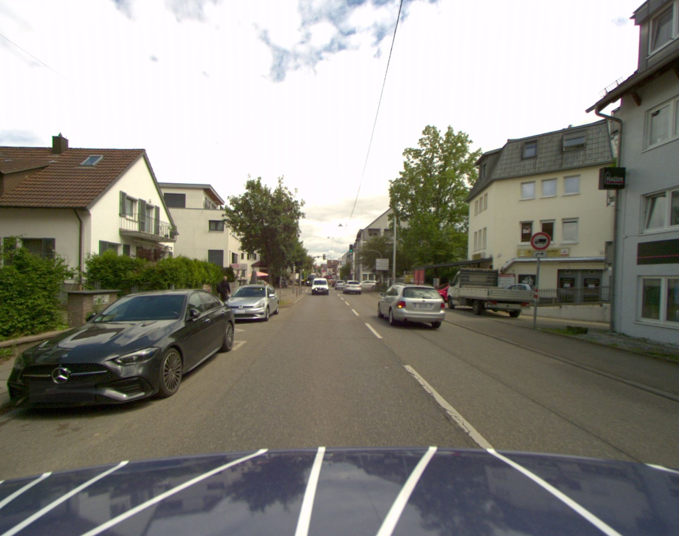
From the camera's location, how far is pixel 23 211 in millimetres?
14585

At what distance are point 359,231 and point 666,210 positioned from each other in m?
66.5

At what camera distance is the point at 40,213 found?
1464cm

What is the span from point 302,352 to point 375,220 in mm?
60432

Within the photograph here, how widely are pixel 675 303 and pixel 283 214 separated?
1529cm

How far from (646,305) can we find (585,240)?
1244cm

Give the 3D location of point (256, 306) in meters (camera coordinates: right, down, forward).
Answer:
(-3.21, 1.48, 12.32)

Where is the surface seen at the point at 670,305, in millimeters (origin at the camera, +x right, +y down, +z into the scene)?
(11111, 1287, 11708)

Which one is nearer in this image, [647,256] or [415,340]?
[415,340]

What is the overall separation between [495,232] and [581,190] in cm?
558

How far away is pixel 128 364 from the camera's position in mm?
3728

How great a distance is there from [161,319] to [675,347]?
45.0 ft

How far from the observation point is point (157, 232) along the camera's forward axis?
2073 cm

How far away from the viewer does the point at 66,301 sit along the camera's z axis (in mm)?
7695

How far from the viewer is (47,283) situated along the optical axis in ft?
23.7

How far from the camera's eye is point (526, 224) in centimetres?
2836

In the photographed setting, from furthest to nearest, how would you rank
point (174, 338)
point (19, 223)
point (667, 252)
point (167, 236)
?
point (167, 236) > point (19, 223) > point (667, 252) > point (174, 338)

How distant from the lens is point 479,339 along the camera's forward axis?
10.2 meters

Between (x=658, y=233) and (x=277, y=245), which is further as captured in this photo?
(x=277, y=245)

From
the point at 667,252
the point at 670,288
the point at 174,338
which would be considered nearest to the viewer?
the point at 174,338

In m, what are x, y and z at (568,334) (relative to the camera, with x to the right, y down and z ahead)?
(7.33, 2.18, 10.97)

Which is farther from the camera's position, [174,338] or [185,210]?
[185,210]

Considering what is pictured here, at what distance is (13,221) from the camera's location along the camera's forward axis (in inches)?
574
